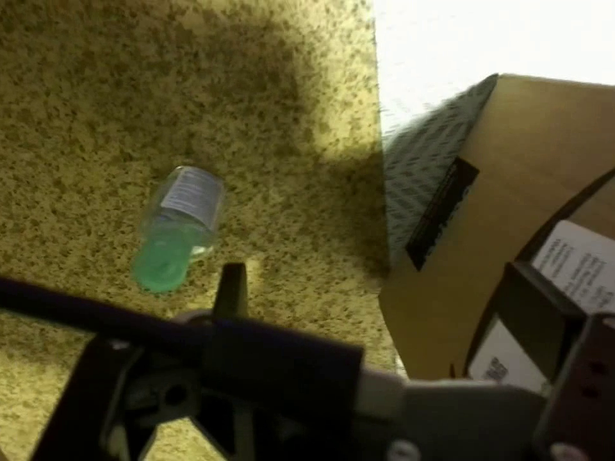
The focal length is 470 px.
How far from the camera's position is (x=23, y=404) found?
0.367 metres

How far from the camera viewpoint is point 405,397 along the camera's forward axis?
0.306ft

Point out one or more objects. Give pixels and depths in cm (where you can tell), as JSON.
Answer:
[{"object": "cable", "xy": [34, 301]}, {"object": "speckled counter", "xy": [34, 128], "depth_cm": 28.2}, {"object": "small clear bottle", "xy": [191, 195]}]

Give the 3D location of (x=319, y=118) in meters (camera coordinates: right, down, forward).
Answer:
(0.007, -0.070, 0.293)

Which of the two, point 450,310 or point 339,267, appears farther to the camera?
point 339,267

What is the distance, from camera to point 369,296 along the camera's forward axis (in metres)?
0.347

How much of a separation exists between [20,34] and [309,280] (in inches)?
9.22

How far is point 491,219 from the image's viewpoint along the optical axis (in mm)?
245

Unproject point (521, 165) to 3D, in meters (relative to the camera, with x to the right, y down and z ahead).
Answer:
(0.105, -0.032, 0.236)

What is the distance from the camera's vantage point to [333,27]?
27.2 cm

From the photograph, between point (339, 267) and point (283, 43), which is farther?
point (339, 267)

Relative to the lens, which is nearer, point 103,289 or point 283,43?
point 283,43

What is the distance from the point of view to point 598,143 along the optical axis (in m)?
0.192

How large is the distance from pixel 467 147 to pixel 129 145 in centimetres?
21.1

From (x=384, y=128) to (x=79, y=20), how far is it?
188mm

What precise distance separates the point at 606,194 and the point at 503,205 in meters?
0.060

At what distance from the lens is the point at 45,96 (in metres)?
0.275

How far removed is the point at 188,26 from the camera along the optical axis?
26.6cm
